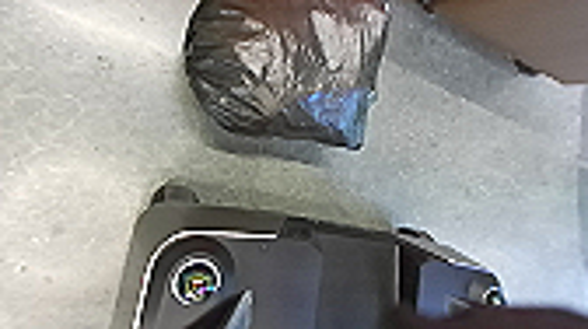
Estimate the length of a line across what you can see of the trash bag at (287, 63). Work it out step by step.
Physical span: about 31.4 cm
Opposite edges: (188, 50), (376, 76)
Apparent span = sqrt((376 - 188)^2 + (76 - 50)^2) = 190 px
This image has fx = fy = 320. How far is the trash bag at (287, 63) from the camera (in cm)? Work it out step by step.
Distance = focal length * physical span / apparent span = 320 * 31.4 / 190 = 52.9 cm
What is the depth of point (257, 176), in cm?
69.4
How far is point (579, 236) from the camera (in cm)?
132.0
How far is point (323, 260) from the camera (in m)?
0.507
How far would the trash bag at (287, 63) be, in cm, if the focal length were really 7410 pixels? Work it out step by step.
Distance = focal length * physical span / apparent span = 7410 * 31.4 / 190 = 1224.6 cm
